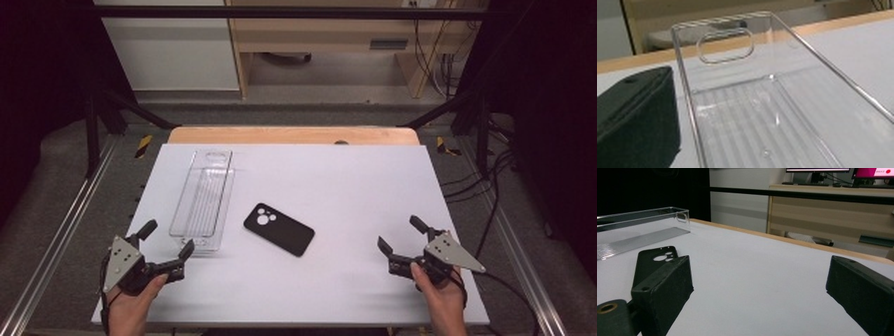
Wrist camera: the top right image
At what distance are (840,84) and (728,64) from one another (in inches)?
6.91

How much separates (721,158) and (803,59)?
100 millimetres

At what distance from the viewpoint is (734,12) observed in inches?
60.94

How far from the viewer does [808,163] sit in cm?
25.9

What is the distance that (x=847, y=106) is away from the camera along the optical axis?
226mm

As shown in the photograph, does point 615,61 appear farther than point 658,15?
No

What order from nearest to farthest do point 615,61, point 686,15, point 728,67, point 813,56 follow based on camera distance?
1. point 813,56
2. point 728,67
3. point 615,61
4. point 686,15

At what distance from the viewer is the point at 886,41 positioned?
0.449 m

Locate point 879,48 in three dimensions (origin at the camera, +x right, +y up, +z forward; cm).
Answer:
(17.3, 4.6, 43.3)

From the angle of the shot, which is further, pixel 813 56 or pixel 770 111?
pixel 770 111

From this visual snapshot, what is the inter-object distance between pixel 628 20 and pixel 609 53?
14.3 centimetres

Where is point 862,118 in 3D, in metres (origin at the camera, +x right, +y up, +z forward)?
(0.071, -0.021, 0.208)

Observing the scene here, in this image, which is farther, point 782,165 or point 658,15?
point 658,15

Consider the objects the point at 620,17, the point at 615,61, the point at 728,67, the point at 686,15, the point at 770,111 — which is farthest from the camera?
the point at 686,15

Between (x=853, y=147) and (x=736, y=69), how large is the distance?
0.185m

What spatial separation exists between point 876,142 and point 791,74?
0.472 ft

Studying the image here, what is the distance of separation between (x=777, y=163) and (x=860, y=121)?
0.079 meters

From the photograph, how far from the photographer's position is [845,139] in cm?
24.0

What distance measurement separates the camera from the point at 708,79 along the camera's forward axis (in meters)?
0.385

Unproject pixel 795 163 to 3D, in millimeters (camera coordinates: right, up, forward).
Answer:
(37, -58, 261)

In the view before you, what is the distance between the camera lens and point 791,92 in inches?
13.51

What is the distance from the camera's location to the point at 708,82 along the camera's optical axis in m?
0.385

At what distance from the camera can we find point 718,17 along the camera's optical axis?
5.055 feet
